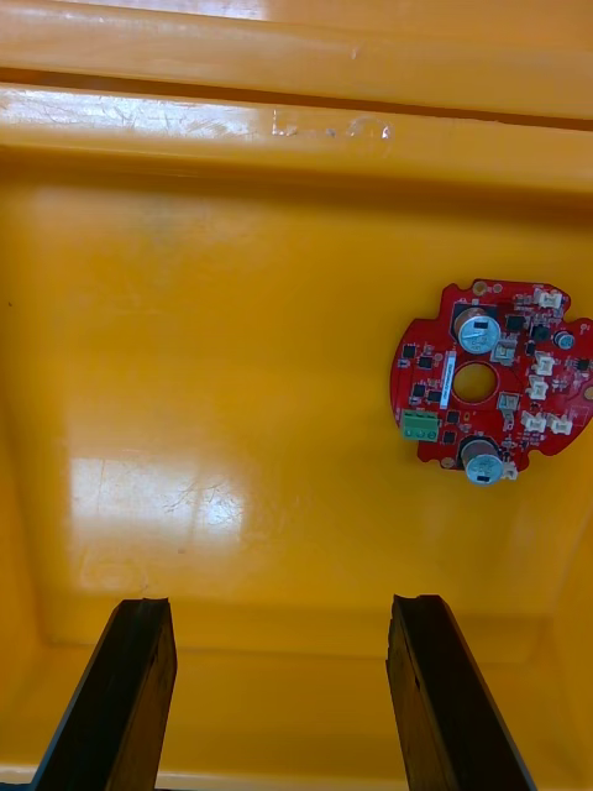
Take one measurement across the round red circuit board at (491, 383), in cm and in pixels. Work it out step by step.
Physical span ≈ 7.7 cm
Opposite edges: (491, 282), (491, 448)
Span in the image = 448 - 282 = 166 px
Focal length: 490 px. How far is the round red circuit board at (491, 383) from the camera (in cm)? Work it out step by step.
Distance from the camera = focal length × physical span / span in the image = 490 × 7.7 / 166 = 22.7 cm
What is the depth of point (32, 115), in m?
0.13
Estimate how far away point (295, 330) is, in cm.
21.6
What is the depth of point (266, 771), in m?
0.24
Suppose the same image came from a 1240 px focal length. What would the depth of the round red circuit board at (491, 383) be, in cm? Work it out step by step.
Distance from the camera = focal length × physical span / span in the image = 1240 × 7.7 / 166 = 57.5 cm
